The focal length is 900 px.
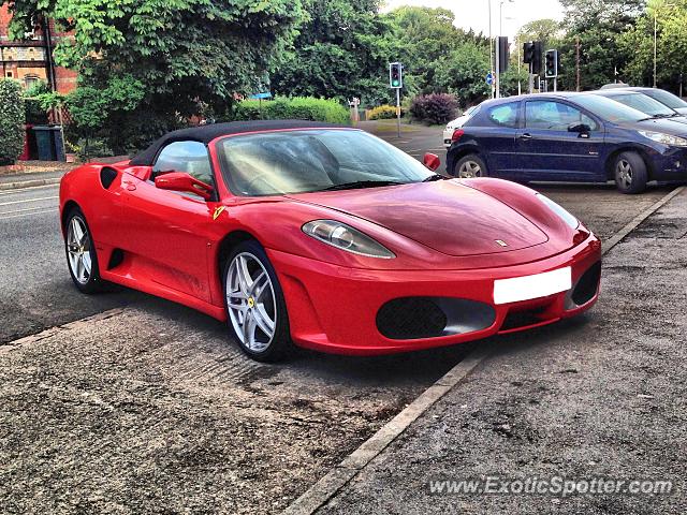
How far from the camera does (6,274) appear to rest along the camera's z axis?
7723 mm

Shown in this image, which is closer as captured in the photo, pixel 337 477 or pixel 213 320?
pixel 337 477

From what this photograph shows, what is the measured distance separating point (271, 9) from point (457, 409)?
25.7 m

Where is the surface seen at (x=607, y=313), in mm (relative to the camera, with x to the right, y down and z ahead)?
(1556, 333, 5328)

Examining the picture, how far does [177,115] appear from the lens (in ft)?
100.0

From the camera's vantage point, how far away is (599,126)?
39.5 feet

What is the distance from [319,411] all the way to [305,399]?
192mm

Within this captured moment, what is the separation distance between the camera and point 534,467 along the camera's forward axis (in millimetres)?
3186

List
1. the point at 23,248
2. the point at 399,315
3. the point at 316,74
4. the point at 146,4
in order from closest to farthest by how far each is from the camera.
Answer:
the point at 399,315
the point at 23,248
the point at 146,4
the point at 316,74

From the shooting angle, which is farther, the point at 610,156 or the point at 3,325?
the point at 610,156

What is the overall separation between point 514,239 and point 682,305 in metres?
1.46

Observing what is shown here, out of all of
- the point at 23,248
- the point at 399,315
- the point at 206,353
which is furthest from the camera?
the point at 23,248

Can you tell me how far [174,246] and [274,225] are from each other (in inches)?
41.7

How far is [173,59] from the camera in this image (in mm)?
26719

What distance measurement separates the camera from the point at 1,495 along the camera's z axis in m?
3.24

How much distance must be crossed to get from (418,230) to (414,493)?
1.74 m

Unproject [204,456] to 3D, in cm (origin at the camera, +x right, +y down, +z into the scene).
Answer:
(-54, 77, 350)

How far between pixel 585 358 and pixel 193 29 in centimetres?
2433

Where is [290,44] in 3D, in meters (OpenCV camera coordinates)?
(-1.82, -7.28, 30.83)

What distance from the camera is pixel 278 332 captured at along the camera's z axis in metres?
4.56

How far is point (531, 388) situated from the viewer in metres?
4.04

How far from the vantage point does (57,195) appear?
16.3 m

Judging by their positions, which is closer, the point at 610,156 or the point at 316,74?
the point at 610,156
